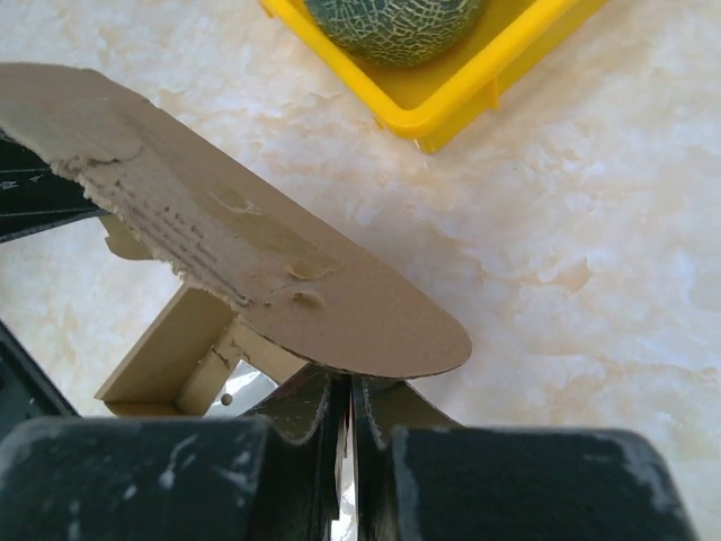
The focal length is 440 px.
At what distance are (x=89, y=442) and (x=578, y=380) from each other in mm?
251

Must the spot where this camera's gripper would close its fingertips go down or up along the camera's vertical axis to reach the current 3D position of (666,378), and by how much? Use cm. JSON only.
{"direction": "down", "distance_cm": 3.3}

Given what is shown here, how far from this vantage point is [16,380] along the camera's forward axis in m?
0.364

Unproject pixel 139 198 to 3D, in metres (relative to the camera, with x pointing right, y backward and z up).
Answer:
(-0.062, -0.122, 0.021)

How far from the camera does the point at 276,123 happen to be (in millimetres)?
340

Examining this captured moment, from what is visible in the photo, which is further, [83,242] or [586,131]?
[83,242]

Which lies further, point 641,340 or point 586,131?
point 586,131

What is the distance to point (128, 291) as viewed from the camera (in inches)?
13.73

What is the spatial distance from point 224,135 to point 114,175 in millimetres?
248

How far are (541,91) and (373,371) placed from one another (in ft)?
0.837

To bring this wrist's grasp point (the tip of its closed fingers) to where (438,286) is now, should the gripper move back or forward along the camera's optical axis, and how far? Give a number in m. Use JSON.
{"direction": "forward", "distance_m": 0.123}

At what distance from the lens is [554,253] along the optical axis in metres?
0.255

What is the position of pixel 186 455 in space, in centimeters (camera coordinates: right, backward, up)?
(-1.3, -3.2, -1.3)

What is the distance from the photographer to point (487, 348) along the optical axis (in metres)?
0.255

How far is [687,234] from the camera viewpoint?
23.6cm

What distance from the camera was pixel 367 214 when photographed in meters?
0.298

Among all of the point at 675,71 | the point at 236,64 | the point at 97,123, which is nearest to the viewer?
the point at 97,123

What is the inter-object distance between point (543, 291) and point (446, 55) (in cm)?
17.1

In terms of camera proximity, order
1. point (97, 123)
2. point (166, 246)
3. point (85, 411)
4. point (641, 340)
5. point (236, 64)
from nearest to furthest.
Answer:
point (166, 246) < point (97, 123) < point (641, 340) < point (85, 411) < point (236, 64)

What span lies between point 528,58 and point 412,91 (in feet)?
0.249

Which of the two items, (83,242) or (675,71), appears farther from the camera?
(83,242)

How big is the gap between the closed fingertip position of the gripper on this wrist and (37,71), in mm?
148

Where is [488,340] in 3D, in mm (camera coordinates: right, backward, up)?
(74, -256, -39)

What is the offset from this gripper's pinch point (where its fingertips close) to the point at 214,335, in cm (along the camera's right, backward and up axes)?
(-9.4, -14.7, -2.1)

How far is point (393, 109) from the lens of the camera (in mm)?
238

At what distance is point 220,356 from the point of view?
0.979 feet

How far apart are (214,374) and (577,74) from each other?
0.304 metres
